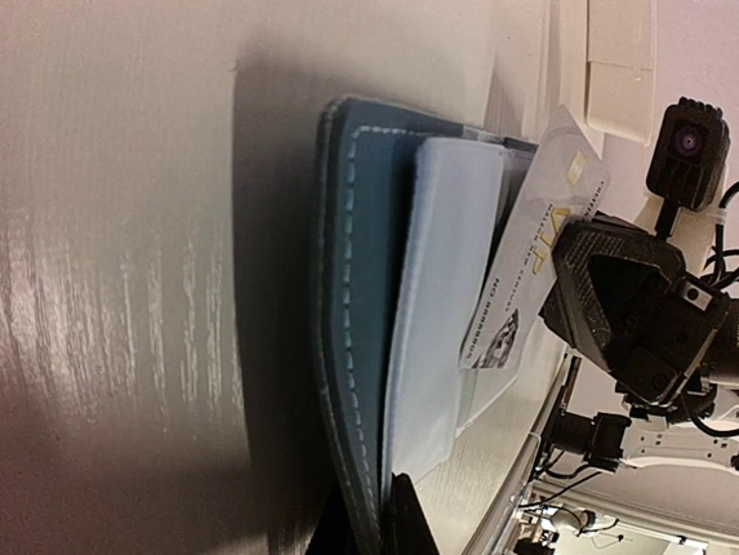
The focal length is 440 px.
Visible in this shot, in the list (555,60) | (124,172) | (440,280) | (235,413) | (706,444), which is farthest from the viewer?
(706,444)

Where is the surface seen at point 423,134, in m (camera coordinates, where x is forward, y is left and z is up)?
(0.072, -0.009, 0.024)

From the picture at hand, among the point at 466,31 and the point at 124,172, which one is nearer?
the point at 124,172

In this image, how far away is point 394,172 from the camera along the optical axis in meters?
0.065

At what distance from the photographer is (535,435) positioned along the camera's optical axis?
509 mm

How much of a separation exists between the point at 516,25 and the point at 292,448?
153mm

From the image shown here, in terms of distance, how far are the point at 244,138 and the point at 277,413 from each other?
44mm

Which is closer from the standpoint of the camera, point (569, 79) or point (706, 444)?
point (569, 79)

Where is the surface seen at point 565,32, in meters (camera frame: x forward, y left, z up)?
(0.219, -0.118, 0.147)

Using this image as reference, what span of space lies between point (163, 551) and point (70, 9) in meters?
0.071

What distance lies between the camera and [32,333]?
0.034 m

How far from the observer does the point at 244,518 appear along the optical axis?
0.224 ft

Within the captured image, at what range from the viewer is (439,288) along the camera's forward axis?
0.284ft

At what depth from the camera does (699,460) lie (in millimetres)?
406

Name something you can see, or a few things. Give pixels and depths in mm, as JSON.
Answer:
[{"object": "tray", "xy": [622, 44], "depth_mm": 301}]

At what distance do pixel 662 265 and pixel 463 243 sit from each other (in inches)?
5.02

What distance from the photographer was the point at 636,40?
293mm

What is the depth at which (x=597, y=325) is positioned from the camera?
16.5 centimetres
